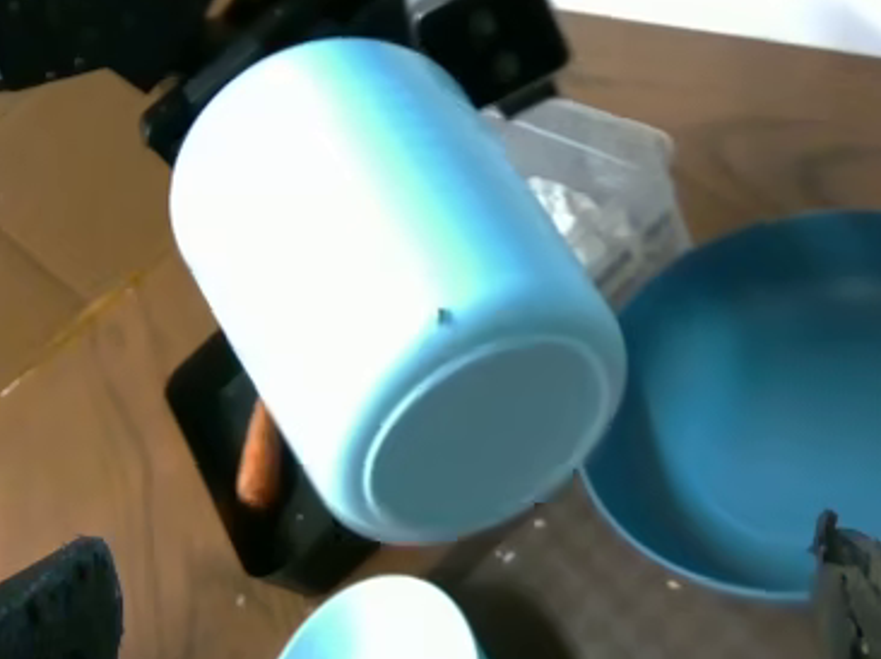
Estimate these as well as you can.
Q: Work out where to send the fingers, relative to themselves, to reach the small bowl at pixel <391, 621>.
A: Left 3.0 cm, down 21.8 cm and forward 20.8 cm
